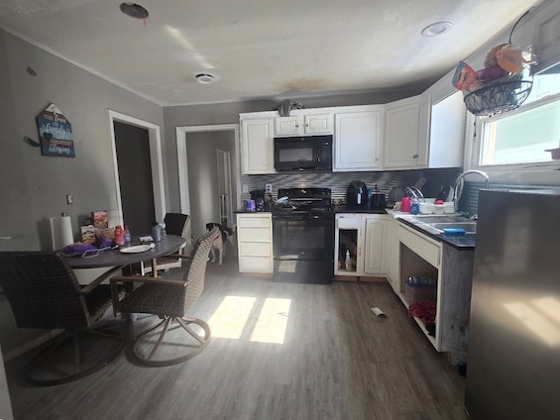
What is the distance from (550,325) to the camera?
0.85 meters

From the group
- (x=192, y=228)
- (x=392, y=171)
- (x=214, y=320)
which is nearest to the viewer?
(x=214, y=320)

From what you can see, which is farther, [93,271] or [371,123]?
[371,123]

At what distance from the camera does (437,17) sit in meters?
1.78

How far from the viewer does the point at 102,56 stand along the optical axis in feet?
7.23

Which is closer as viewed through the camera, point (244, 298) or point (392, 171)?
point (244, 298)

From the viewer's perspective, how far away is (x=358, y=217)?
3.02m

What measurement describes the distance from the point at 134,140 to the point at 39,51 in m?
2.02

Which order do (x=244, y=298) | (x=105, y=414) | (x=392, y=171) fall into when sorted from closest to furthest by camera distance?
(x=105, y=414) → (x=244, y=298) → (x=392, y=171)

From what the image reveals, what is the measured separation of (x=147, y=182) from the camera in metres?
3.94

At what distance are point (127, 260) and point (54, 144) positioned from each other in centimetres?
132

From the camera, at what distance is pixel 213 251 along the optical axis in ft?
12.5

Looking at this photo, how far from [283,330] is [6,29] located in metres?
3.07

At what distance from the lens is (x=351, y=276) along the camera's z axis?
10.3 ft

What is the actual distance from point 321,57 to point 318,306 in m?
2.36

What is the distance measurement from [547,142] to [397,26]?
126 centimetres

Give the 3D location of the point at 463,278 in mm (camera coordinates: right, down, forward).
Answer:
(1193, 453, 1677)

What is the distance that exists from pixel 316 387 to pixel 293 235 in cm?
175

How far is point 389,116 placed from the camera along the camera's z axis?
3.06 meters

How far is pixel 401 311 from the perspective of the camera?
7.93 ft

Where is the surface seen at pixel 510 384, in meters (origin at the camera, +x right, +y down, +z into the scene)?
(0.91, 0.69, 1.01)

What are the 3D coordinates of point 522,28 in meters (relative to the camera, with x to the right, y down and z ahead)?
(1.41, -1.05, 1.54)

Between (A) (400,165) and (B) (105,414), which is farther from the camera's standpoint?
(A) (400,165)
